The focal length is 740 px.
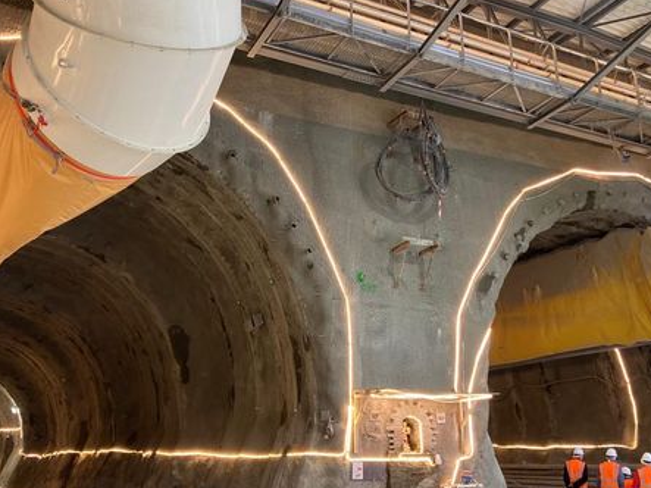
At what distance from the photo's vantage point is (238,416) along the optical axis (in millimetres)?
10627

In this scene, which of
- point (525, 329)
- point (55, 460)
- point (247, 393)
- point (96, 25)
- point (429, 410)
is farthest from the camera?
point (55, 460)

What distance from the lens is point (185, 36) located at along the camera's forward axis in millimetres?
4259

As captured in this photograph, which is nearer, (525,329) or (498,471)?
(498,471)

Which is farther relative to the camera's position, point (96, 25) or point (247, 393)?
point (247, 393)

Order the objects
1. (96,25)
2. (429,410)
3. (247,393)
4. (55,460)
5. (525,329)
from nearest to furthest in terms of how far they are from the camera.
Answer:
(96,25) < (429,410) < (247,393) < (525,329) < (55,460)

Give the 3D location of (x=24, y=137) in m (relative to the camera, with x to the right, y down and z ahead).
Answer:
(-1.92, -0.68, 4.84)

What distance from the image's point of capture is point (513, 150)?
10.6 meters

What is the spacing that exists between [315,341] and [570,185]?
16.0 feet

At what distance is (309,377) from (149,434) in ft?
19.9

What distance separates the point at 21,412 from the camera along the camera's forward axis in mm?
23568

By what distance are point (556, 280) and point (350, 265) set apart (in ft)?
18.7

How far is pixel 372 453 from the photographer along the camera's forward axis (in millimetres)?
8325

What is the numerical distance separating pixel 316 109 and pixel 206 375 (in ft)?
15.9

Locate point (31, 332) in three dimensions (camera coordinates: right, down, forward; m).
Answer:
(-6.66, 2.02, 17.15)

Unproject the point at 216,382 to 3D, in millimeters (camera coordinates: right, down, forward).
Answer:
(-1682, 2153, 11581)

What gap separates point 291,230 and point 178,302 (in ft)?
12.8

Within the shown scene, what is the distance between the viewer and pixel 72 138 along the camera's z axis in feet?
15.3

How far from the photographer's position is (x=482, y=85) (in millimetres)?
9440

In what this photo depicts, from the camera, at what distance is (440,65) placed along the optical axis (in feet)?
29.0

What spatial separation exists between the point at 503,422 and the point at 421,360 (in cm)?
1044

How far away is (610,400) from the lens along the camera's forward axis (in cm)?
1584
